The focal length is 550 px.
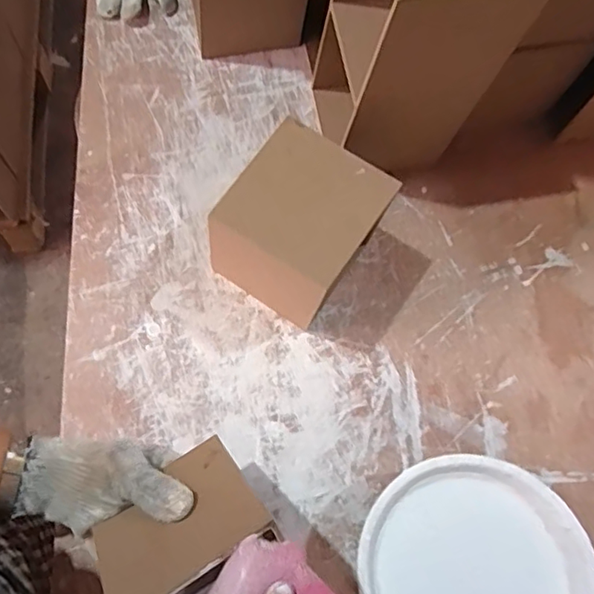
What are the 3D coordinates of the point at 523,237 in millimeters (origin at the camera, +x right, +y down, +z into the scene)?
(214, -56, 580)

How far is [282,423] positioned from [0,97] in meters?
0.937

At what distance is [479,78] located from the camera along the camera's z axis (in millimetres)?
475

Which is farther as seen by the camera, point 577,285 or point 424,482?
point 577,285

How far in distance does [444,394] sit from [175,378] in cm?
24.4

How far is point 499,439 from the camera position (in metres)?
0.514

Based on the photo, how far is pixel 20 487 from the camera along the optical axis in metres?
0.362

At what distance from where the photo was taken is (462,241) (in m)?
0.574

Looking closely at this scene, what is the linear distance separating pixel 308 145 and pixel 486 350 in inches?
9.91

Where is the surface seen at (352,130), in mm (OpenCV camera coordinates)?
(44, -143, 498)

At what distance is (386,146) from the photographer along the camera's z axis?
0.534 meters

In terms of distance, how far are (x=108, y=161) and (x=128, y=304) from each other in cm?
15.7

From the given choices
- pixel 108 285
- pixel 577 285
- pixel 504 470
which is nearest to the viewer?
pixel 504 470

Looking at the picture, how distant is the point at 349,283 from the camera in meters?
0.542

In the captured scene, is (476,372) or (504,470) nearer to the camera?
(504,470)

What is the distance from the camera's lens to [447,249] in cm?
56.9

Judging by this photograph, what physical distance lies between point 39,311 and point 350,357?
0.942m

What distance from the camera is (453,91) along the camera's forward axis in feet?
1.583

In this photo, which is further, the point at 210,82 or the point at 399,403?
the point at 210,82

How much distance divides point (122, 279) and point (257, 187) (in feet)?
0.563

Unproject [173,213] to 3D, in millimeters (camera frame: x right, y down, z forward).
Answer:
(-125, -82, 541)

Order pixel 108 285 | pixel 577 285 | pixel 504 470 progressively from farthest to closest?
pixel 577 285, pixel 108 285, pixel 504 470

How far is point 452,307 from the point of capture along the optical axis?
548 millimetres
